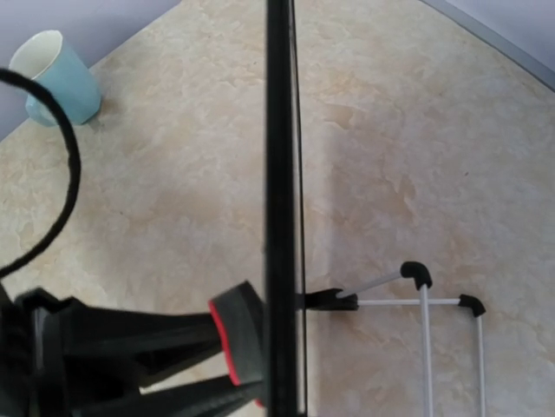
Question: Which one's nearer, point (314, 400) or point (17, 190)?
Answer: point (314, 400)

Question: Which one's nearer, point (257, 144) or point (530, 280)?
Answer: point (530, 280)

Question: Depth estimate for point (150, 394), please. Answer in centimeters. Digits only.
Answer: 16

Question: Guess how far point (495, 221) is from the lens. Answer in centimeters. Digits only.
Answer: 38

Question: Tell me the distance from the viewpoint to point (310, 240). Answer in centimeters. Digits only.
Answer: 42

